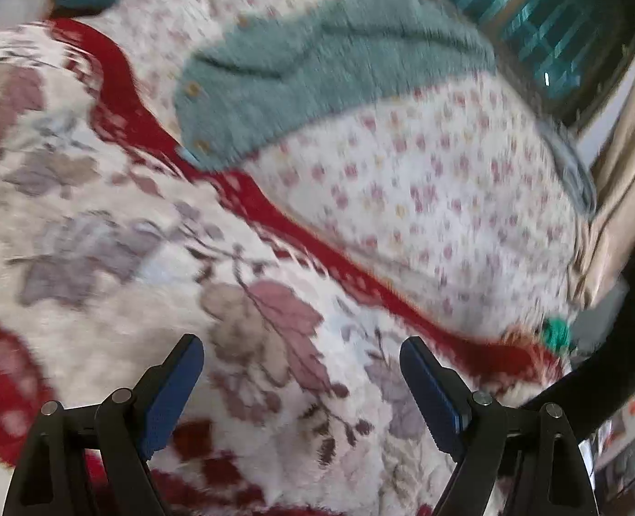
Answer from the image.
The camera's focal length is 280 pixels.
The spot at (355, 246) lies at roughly 0.517 m from the camera.
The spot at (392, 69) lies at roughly 0.443 m from the camera.
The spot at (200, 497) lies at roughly 0.118 m from the camera.
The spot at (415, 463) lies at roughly 0.240 m from the camera.
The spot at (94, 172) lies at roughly 0.255 m from the camera.
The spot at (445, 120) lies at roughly 0.492 m from the camera.
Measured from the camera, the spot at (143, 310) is 0.187 m away.
